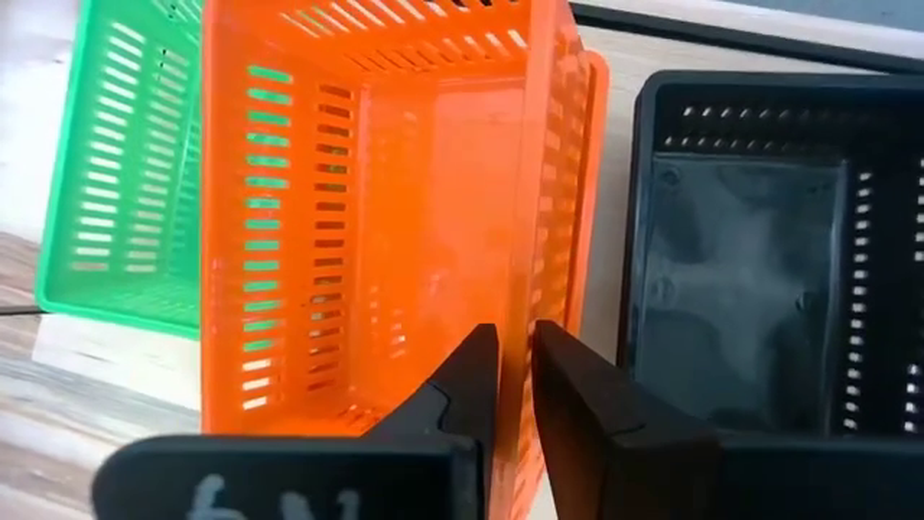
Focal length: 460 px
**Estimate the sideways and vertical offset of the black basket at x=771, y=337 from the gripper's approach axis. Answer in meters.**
Shift 0.147 meters right and 0.065 meters down.

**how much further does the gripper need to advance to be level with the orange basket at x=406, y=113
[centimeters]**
Around 8.4 centimeters forward.

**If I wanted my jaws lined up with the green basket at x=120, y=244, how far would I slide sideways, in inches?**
It's 7.3 inches left.

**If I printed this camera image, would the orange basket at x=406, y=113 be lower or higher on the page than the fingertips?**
In the camera image, the orange basket at x=406, y=113 appears higher than the fingertips.

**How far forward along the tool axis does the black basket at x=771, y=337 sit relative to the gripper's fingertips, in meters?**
It's 0.114 meters.

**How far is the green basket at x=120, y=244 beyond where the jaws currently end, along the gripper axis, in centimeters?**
12.0 centimeters.

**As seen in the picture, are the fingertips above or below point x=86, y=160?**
The fingertips appear below point x=86, y=160 in the picture.

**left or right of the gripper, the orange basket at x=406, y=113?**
Left, judging by the image.

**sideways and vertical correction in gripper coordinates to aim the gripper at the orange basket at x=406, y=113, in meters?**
It's 0.034 meters left and 0.047 meters up.

